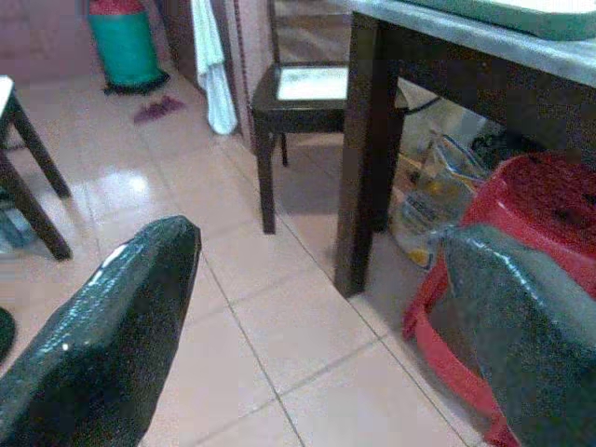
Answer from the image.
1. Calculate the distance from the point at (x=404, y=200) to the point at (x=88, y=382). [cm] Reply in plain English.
About 106.2 centimeters, straight-line.
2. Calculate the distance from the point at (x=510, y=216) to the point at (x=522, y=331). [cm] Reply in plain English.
About 56.9 centimeters, straight-line.
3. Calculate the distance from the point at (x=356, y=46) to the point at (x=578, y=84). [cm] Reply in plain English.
About 33.5 centimeters, straight-line.
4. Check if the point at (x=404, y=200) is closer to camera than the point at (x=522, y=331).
nope
